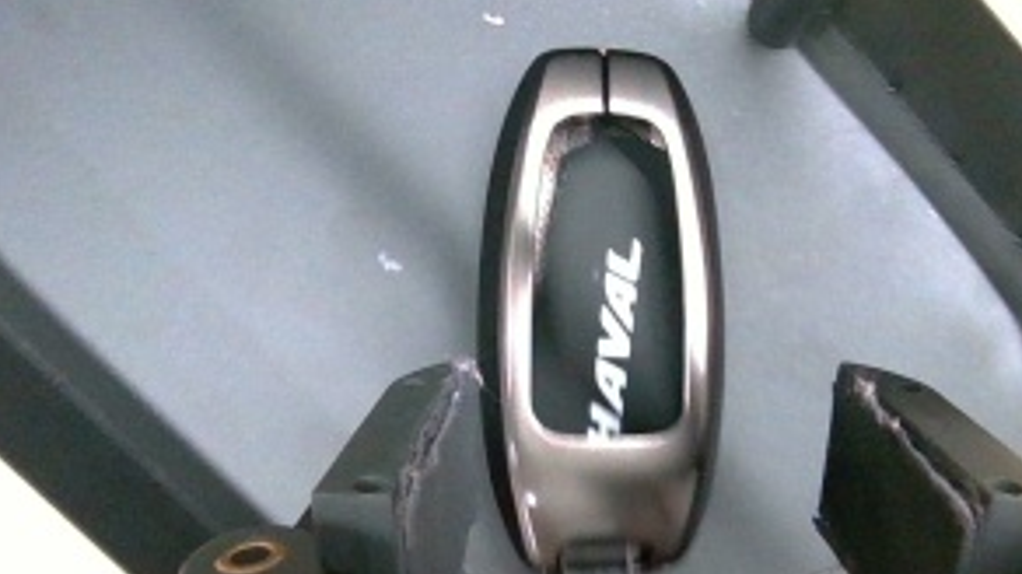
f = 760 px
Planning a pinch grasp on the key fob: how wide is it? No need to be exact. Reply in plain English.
Just about 4 centimetres.
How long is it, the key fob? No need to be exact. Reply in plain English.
It's 8 centimetres long.
